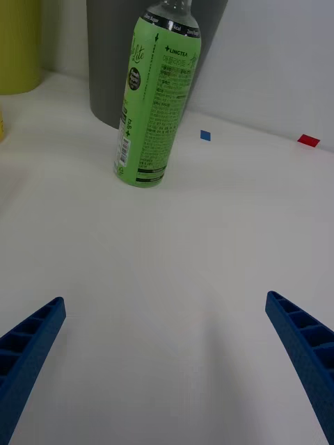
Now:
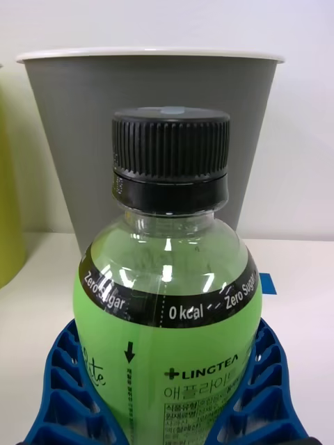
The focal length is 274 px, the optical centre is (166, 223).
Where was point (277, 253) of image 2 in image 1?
[220, 126]
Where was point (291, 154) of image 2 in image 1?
[248, 52]
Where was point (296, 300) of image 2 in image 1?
[221, 146]
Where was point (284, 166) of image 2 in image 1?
[241, 60]
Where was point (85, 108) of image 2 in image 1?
out of view
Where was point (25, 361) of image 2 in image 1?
[49, 127]
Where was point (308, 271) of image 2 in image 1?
[235, 138]
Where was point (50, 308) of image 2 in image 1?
[62, 110]
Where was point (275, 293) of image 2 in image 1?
[209, 140]
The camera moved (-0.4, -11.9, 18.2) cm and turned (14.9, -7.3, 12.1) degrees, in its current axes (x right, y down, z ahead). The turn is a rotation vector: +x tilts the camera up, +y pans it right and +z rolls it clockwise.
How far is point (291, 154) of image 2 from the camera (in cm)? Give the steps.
In image 1: (248, 52)
Lens distortion: small
Without the rotation = (248, 52) rotated by (-14.9, 7.3, -12.1) degrees = (247, 119)
Disparity in x = 247 - 291 = -44 px
Pixels from centre = 247 - 166 = 81 px
Depth = (focal length * move right - pixels from centre * move ahead) / disparity = (274 * (-0.4) - 81 * 18.2) / (-44) = (-109.6 - 1474.2) / (-44) = -1583.8 / (-44) = 36.0 cm
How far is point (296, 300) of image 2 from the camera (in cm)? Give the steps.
In image 1: (221, 146)
Lens distortion: small
Without the rotation = (221, 146) rotated by (-14.9, 7.3, -12.1) degrees = (245, 204)
Disparity in y = 204 - 300 = -96 px
Pixels from centre = 204 - 223 = -19 px
Depth = (focal length * move down - pixels from centre * move ahead) / disparity = (274 * (-11.9) - (-19) * 18.2) / (-96) = (-3260.6 - (-345.8)) / (-96) = -2914.8 / (-96) = 30.4 cm
